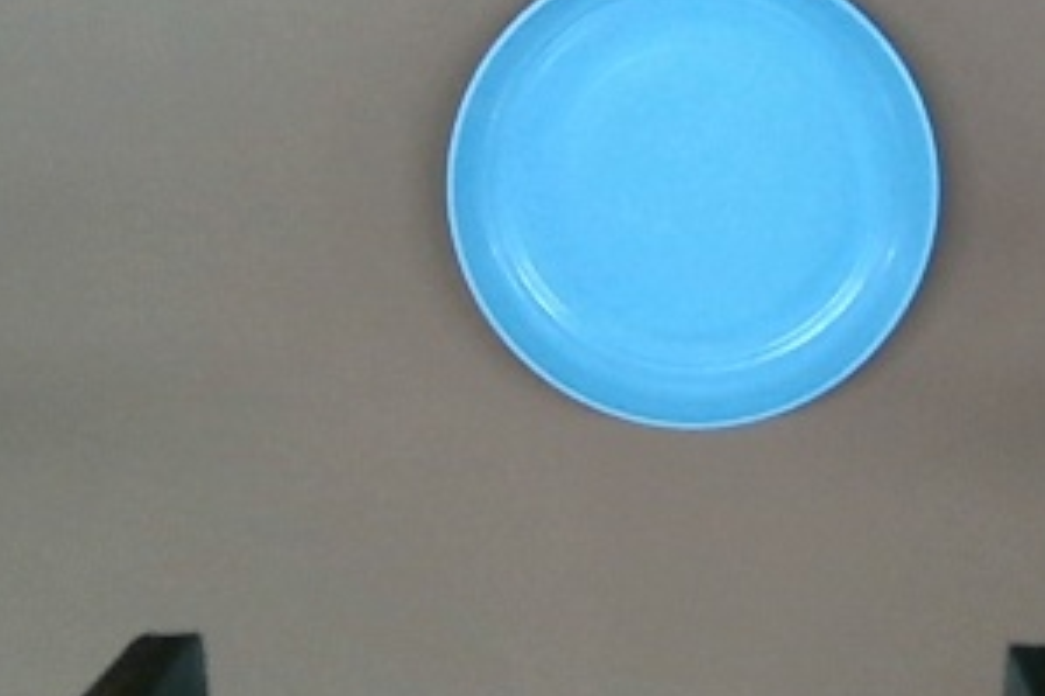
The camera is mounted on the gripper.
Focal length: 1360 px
<question>Would a ruler show the blue plate as wider than 10 centimetres? Yes or no?</question>
<answer>Yes</answer>
<question>Quick one: depth of the blue plate? Say it as you would aloud.</question>
<answer>Fifty-six centimetres</answer>
